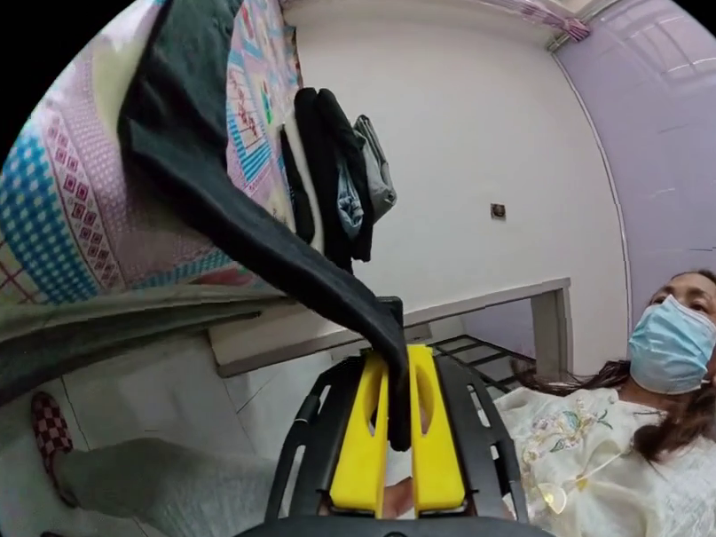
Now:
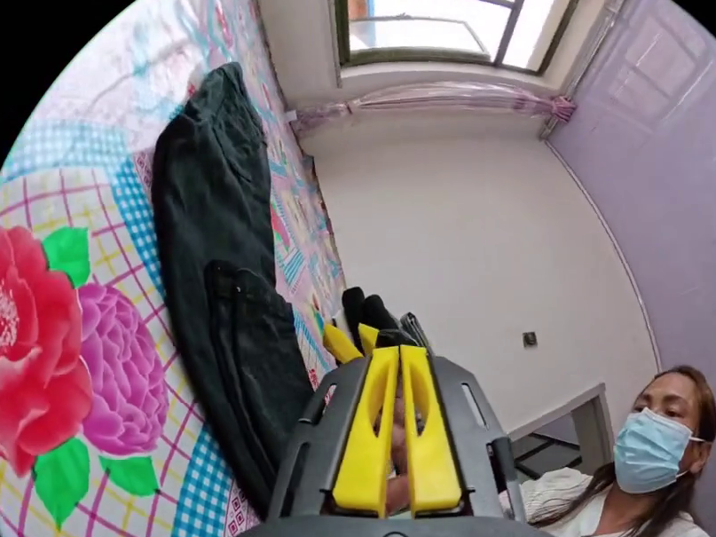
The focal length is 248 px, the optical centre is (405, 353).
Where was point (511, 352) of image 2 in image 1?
[478, 220]
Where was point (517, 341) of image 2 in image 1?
[485, 209]
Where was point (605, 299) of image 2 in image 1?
[584, 201]
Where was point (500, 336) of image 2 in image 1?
[470, 202]
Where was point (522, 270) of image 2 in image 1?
[500, 147]
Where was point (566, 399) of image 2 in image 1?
[528, 283]
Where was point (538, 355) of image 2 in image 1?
[505, 229]
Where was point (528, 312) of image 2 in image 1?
[500, 186]
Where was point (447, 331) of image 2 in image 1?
[413, 187]
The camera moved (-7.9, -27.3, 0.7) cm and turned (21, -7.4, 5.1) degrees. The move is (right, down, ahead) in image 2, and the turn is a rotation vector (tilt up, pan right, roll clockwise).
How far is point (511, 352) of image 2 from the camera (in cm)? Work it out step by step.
Same point in image 1: (478, 220)
Lens distortion: too large to triangulate
Estimated depth ≈ 125.7 cm
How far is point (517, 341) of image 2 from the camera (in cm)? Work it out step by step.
Same point in image 1: (485, 209)
Lens distortion: too large to triangulate
Estimated depth ≈ 126.2 cm
